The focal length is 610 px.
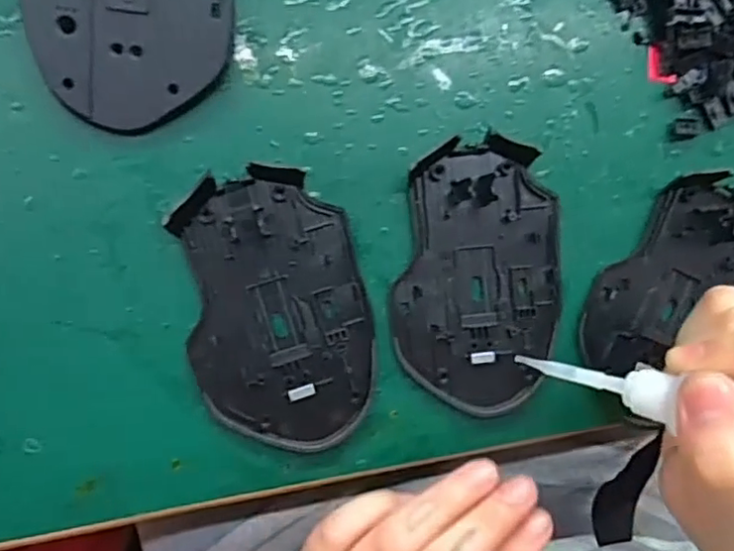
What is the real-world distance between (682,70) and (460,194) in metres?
0.116

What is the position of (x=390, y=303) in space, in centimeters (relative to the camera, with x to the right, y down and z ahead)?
(1.0, 1.2, 26.0)

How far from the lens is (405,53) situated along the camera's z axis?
0.258 m

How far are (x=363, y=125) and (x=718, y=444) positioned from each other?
0.173 metres

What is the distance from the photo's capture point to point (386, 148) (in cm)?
25.9

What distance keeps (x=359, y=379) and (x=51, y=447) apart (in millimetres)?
126

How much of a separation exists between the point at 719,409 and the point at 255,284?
169 millimetres

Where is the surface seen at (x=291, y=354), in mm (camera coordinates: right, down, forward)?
(-31, 33, 253)

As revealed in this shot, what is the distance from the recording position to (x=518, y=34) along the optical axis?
264 mm

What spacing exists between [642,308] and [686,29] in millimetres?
124

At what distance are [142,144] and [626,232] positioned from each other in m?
0.213

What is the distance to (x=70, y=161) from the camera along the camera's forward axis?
0.239 m

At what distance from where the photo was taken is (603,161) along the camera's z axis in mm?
275

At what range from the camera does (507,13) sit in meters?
0.264

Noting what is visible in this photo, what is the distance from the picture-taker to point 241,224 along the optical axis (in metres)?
0.249

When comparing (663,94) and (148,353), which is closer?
(148,353)

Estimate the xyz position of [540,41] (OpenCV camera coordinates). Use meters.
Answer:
(0.076, -0.103, 0.267)

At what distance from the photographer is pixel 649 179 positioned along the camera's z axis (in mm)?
277

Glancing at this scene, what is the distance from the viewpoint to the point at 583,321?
0.272 m
